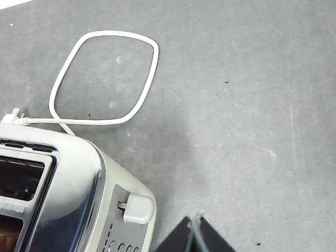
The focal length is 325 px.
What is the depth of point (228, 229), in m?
0.43
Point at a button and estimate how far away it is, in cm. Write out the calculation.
Pixel: (138, 209)
Edges: (118, 206), (153, 212)
Apparent size = √((153 - 118)² + (212 - 206)²) = 36 px
True size ≈ 3.4 cm
Distance from the camera = focal length · true size / apparent size = 325 · 3.4 / 36 = 30.7 cm
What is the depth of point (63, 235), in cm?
27.4
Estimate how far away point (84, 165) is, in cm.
29.4
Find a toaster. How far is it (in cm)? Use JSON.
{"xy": [71, 219], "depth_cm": 27.7}
